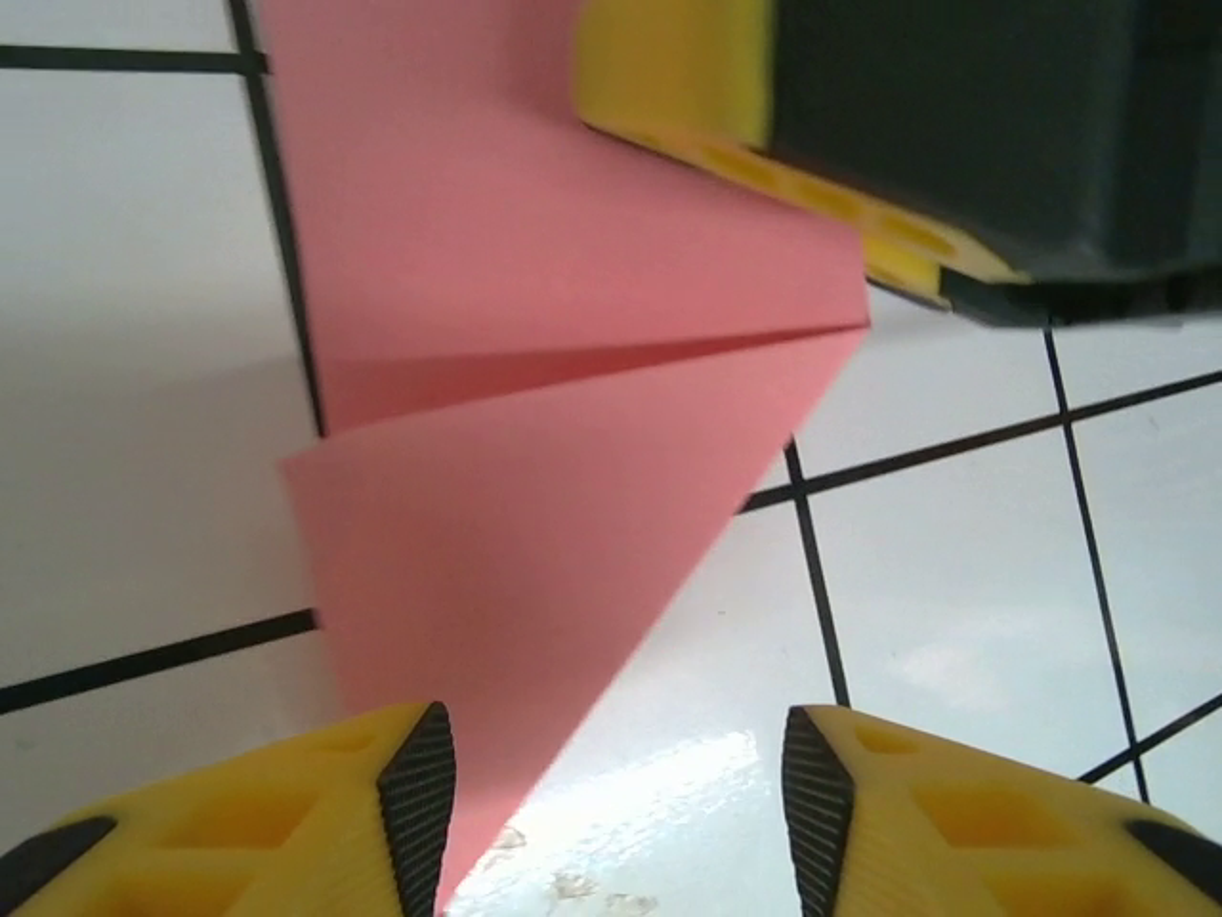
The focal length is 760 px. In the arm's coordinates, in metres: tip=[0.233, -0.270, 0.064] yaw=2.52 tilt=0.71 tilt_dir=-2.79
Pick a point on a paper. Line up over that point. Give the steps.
Paper: pixel (503, 581)
Spot straight below the gripper: (505, 679)
Error right in the picture ~ -0.002 m
Error up in the picture ~ 0.018 m
Picture right, in the arm's axes = (cos(yaw), sin(yaw)) = (cos(2.52), sin(2.52)) = (-0.813, 0.582)
Picture up, in the arm's axes = (-sin(yaw), cos(yaw)) = (-0.582, -0.813)
Move = error right * picture right + error up * picture up = -0.002 * (-0.813, 0.582) + 0.018 * (-0.582, -0.813) = (-0.009, -0.016) m
Goal = tip + move = (0.233, -0.270) + (-0.009, -0.016) = (0.224, -0.286) m
Length of the move = sqrt((-0.009)**2 + (-0.016)**2) = 0.018 m
Lined up before the move (within 0.02 m)? 0.018 < 0.02, so yes
